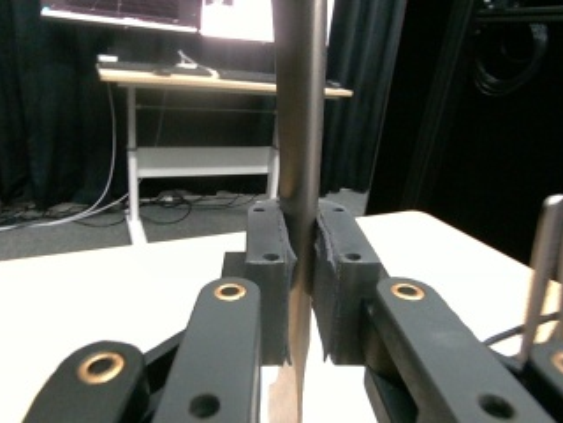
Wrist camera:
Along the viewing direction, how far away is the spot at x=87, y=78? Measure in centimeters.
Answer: Depth: 168.8 cm.
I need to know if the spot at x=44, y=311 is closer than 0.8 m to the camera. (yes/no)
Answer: yes
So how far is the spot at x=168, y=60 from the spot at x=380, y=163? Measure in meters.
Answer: Best guess: 1.064 m.
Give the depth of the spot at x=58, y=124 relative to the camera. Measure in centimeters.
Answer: About 170.7 cm from the camera.
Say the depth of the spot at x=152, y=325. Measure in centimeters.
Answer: Estimated at 35.2 cm.
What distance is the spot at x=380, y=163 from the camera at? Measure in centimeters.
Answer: Roughly 152.7 cm.
